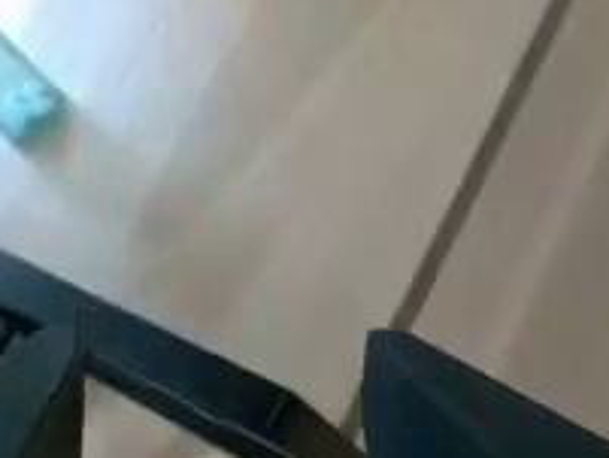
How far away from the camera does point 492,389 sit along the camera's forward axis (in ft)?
0.301

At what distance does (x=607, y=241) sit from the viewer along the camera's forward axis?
0.377 m

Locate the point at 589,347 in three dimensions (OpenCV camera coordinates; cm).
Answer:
(9.7, 4.1, 36.4)

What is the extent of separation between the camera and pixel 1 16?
324mm

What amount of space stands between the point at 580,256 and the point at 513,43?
0.486 ft

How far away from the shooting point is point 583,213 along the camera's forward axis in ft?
1.262

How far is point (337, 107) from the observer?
0.260 m

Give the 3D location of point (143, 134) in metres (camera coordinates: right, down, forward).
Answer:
(-0.047, -0.027, 0.279)

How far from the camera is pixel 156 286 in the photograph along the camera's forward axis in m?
0.254

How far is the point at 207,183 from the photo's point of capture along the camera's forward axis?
264 millimetres

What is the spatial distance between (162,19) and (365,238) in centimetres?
10.4

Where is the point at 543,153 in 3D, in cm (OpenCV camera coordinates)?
(9.1, -3.0, 40.0)

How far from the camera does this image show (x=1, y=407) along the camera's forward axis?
0.263ft

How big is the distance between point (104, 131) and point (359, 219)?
3.42 inches

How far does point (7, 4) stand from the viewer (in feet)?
1.065

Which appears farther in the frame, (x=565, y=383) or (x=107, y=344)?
(x=565, y=383)

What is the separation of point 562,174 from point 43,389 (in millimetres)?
333

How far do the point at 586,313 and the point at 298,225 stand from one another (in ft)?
0.526
